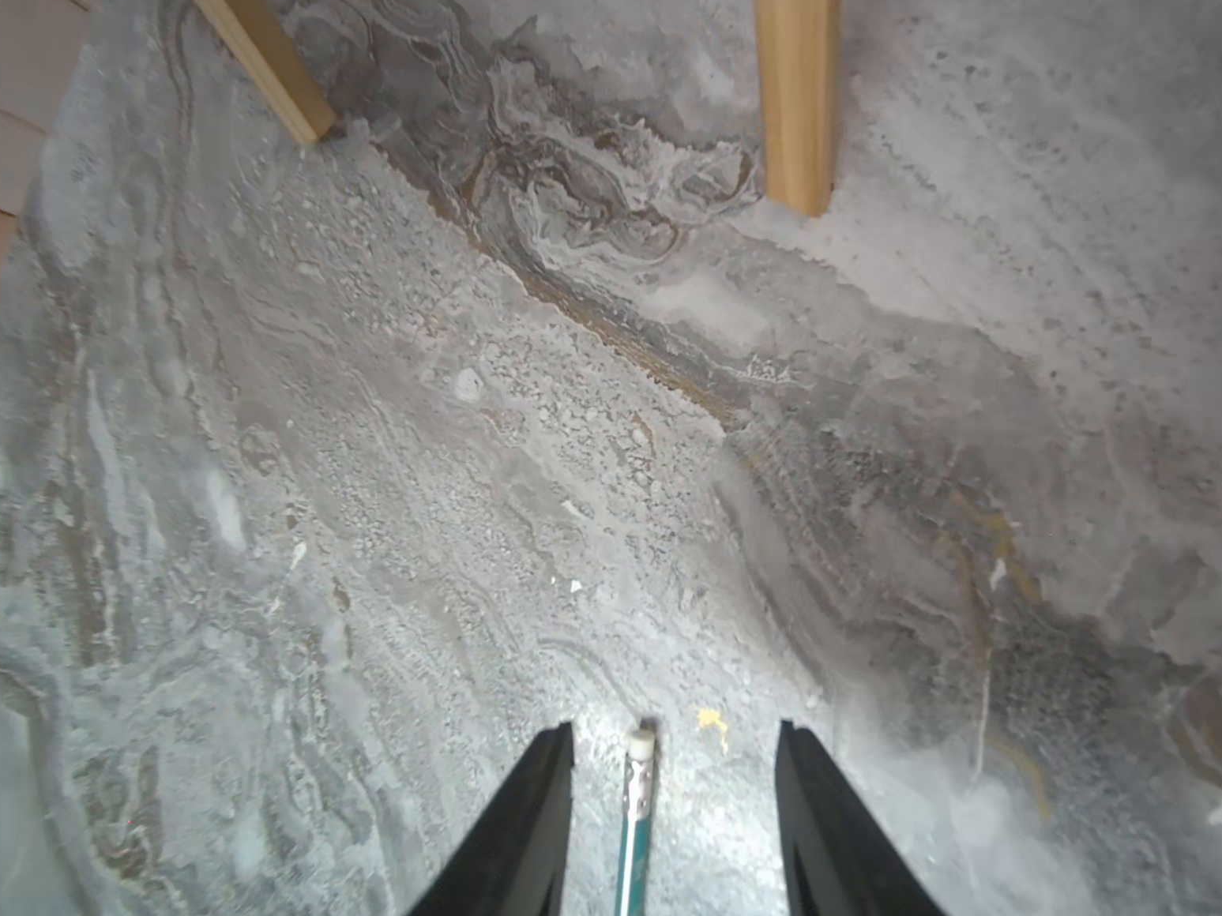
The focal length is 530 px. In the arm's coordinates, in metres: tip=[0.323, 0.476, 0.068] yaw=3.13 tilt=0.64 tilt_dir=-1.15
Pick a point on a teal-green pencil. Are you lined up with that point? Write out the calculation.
Teal-green pencil: at (633, 817)
Going straight down, the gripper lands at: (738, 678)
Offset right in the picture: about -0.028 m
Offset up in the picture: about -0.035 m
Picture right, in the arm's axes = (cos(yaw), sin(yaw)) = (cos(3.13), sin(3.13)) = (-1.000, 0.012)
Picture up, in the arm's axes = (-sin(yaw), cos(yaw)) = (-0.012, -1.000)
Move = offset right * picture right + offset up * picture up = -0.028 * (-1.000, 0.012) + (-0.035) * (-0.012, -1.000) = (0.028, 0.035) m
New position = tip + move = (0.323, 0.476) + (0.028, 0.035) = (0.351, 0.511) m
Length of the move = sqrt(0.028^2 + 0.035^2) = 0.045 m
Lined up (within 0.02 m)? 0.045 >= 0.02, so no
